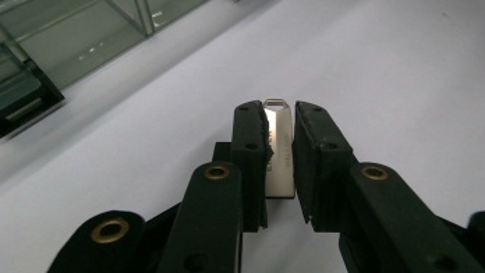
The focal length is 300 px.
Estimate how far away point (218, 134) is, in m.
0.123
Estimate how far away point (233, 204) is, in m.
0.060
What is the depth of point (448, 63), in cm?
15.3
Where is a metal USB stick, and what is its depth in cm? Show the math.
Position in the image: (280, 149)
Edges: (278, 99), (280, 198)
Size in pixels = sqrt((280 - 278)**2 + (198 - 99)**2) = 99 px
True size ~ 3.5 cm
Distance from the camera = focal length * true size / size in pixels = 300 * 3.5 / 99 = 10.6 cm
